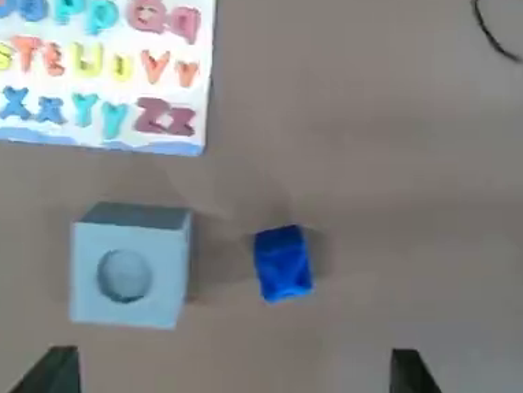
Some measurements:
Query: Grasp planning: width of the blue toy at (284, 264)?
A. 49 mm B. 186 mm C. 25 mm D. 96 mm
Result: A. 49 mm
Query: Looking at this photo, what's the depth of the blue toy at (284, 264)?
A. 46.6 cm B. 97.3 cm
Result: A. 46.6 cm
